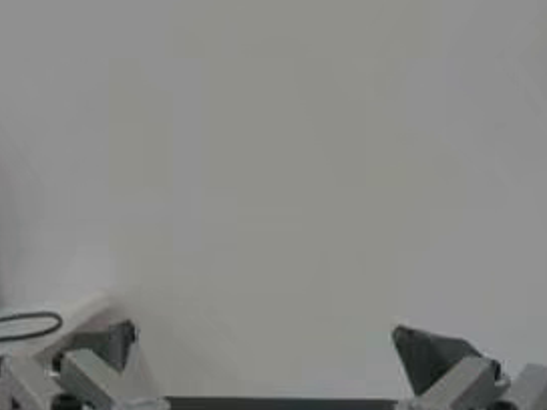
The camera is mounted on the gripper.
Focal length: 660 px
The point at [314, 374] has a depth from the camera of 0.75 m.
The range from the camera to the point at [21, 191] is 0.82 m.
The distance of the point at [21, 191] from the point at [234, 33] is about 0.33 m.
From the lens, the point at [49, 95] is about 0.80 m away.
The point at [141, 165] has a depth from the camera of 0.78 m.
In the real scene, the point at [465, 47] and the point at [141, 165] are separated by 0.39 m, point to point.
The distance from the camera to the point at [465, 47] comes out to 0.69 m.
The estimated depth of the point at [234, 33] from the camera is 0.74 m.
